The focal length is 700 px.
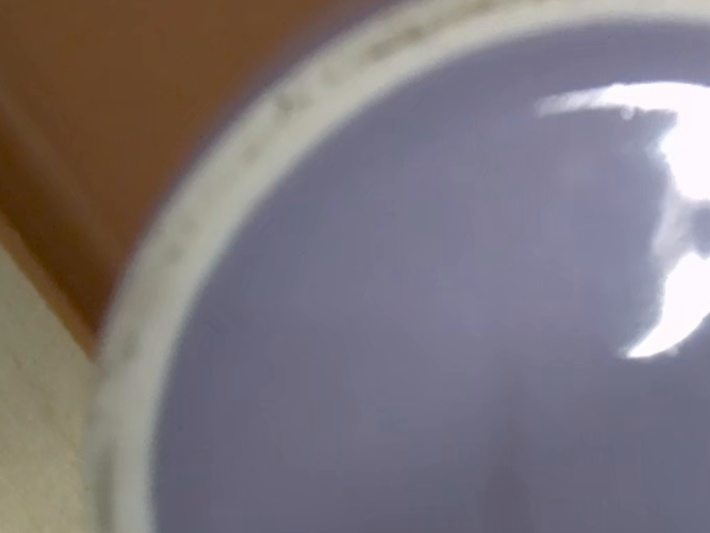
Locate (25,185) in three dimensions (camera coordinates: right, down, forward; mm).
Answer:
(-51, -12, 139)

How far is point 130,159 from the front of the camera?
0.138m

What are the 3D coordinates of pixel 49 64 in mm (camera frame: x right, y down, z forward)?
(-47, -30, 136)

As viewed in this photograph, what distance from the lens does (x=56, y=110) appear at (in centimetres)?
13.8

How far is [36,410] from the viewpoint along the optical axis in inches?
6.17

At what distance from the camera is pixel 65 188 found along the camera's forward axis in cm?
14.1

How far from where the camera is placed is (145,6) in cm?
13.1

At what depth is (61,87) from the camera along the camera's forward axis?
0.137 metres

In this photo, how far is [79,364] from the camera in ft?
0.502

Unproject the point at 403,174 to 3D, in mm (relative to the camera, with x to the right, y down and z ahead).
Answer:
(4, -6, 52)

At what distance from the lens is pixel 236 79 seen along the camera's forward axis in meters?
0.132

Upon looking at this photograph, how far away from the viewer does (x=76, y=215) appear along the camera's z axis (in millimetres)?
141
